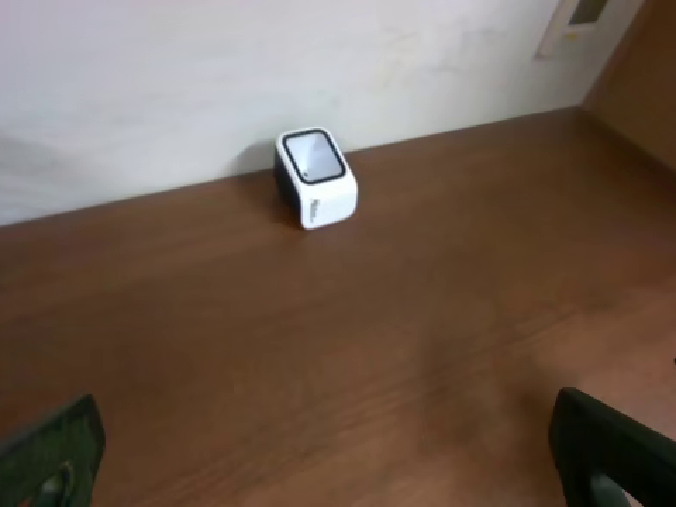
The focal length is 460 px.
the scanner at column 317, row 178 camera depth	24.4 in
shallower of the surface at column 648, row 200 and the surface at column 145, row 75	the surface at column 145, row 75
the surface at column 645, row 257 range from camera	28.5 in
